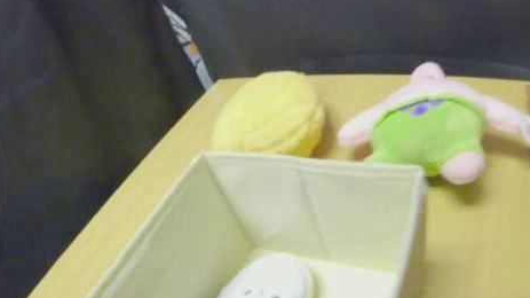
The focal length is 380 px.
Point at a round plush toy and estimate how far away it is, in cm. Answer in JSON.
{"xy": [269, 114], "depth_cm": 50.6}
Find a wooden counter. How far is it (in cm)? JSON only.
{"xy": [520, 293], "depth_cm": 28.6}
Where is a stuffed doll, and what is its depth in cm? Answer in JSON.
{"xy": [434, 126], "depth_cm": 36.5}
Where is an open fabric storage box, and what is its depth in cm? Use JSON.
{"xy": [314, 212], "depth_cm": 32.3}
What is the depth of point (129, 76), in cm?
77.5
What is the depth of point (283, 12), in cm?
72.7
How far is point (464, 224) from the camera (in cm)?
37.3
